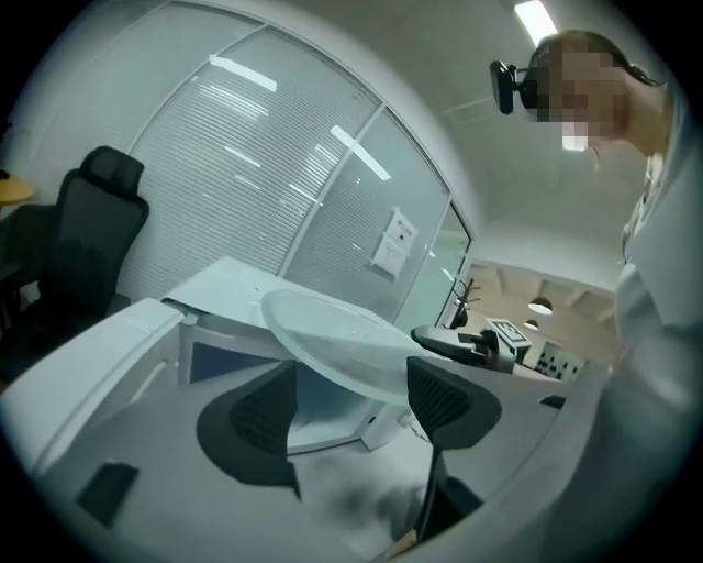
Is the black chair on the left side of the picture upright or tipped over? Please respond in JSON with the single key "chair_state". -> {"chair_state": "upright"}
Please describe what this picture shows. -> A wide-angle view from a gripper with two dark fingers shows a pale oval object near white furniture in an office with glass partitions, with a black chair to the left and a person wearing a head-mounted device to the right.
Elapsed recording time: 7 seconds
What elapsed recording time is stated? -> 7 seconds
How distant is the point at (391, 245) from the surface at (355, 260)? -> Approximately 321 mm.
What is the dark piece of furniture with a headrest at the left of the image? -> An office chair
